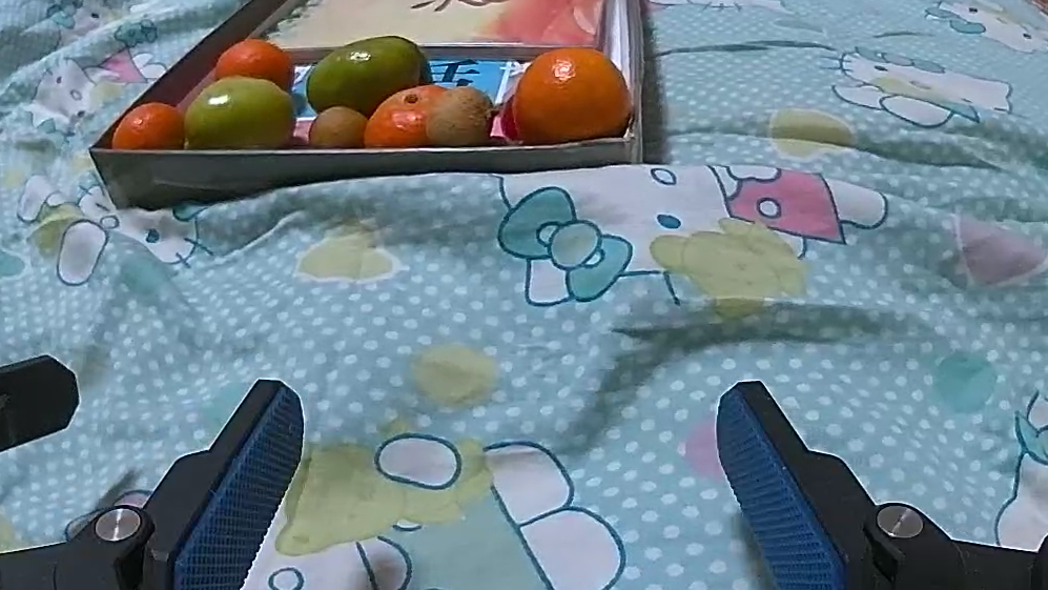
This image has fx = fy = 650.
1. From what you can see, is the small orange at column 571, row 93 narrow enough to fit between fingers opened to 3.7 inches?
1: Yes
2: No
1
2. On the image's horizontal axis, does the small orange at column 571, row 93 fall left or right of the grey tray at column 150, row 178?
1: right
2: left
1
